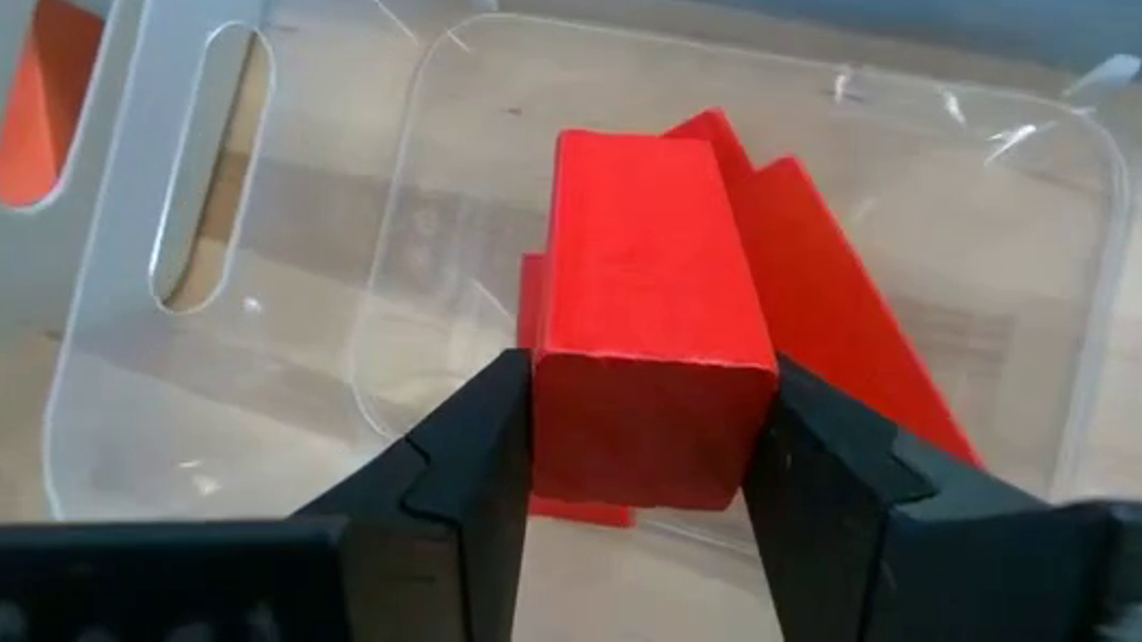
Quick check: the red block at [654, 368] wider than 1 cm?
Yes
